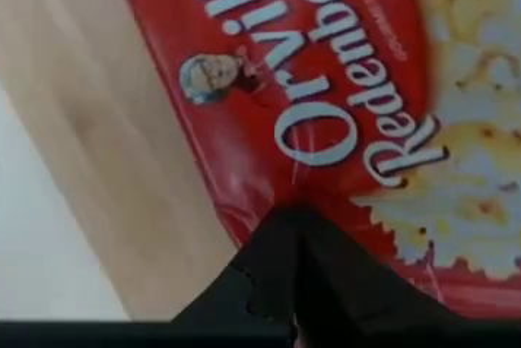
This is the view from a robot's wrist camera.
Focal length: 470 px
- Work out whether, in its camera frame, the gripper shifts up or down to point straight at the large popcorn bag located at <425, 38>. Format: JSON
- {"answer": "up"}
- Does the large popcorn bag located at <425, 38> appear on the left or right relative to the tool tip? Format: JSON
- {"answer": "right"}
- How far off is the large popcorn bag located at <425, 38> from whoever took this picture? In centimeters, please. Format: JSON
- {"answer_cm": 8.4}
